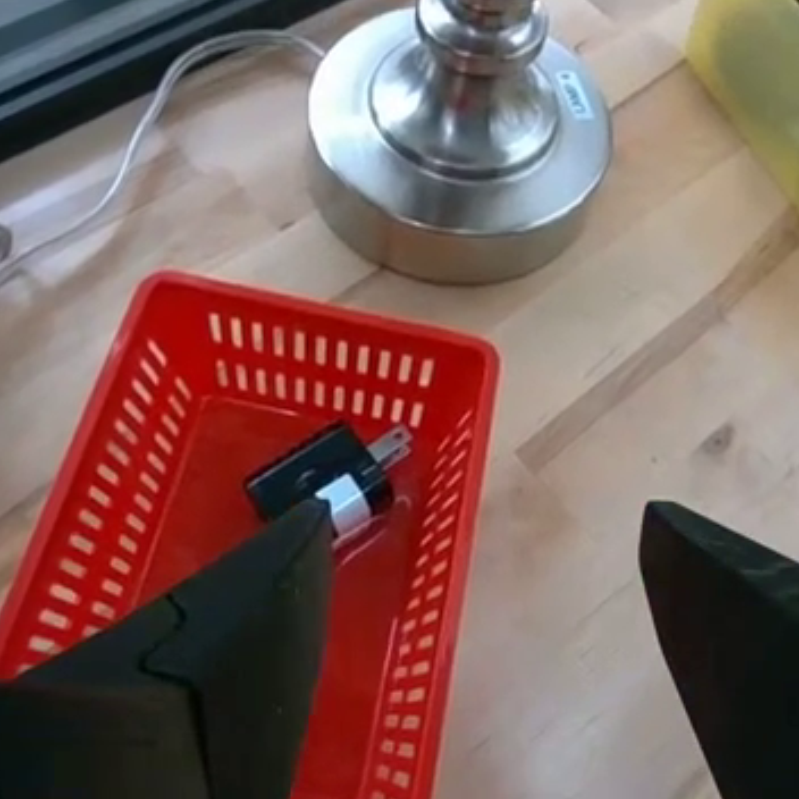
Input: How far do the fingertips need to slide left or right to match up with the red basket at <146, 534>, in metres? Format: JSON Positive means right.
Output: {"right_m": -0.10}
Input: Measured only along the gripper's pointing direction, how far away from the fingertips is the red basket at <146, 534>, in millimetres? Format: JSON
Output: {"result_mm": 106}
